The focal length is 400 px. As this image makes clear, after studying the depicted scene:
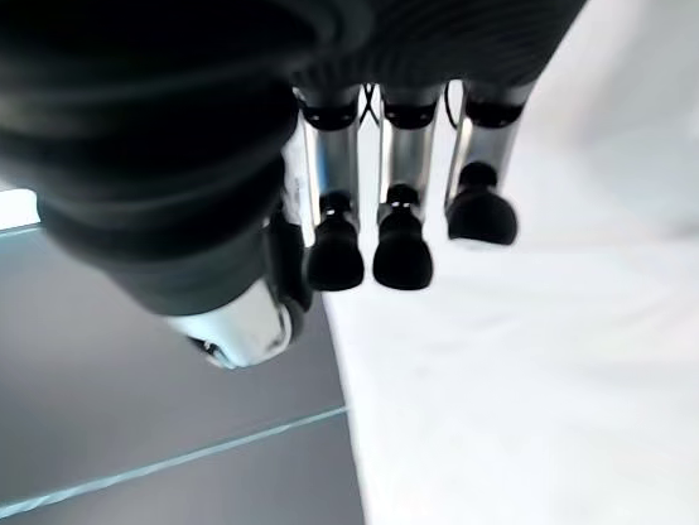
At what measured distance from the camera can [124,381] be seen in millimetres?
1129

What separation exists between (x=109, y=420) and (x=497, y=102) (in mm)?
1297

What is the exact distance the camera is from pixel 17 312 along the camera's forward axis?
118.0 centimetres

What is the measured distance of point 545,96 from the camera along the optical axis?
0.812 ft

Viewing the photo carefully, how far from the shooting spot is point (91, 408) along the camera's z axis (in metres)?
1.099

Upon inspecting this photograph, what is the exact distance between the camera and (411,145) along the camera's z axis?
0.137 metres

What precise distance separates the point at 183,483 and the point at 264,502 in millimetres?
221

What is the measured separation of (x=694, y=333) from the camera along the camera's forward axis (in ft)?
0.610

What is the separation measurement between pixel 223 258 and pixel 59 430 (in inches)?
51.50

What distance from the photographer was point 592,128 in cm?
22.0

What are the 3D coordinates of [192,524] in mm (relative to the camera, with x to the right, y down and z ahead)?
(-406, 677, 1017)

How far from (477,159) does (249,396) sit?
3.693ft

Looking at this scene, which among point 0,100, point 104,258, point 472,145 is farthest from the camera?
point 472,145

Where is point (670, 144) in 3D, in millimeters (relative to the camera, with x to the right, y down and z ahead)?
(146, -54, 183)

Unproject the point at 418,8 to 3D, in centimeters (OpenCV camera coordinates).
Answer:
(1.1, -4.2, 6.7)

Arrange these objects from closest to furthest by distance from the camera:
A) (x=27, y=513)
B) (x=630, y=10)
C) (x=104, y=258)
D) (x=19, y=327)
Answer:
(x=104, y=258), (x=630, y=10), (x=27, y=513), (x=19, y=327)

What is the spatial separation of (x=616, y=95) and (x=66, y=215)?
0.240 metres

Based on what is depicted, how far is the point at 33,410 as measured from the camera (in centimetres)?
108.8

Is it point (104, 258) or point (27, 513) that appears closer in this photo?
point (104, 258)

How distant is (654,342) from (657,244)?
0.170ft

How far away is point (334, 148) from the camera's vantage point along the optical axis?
134 millimetres

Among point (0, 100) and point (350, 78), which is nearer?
point (0, 100)

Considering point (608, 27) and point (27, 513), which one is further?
point (27, 513)
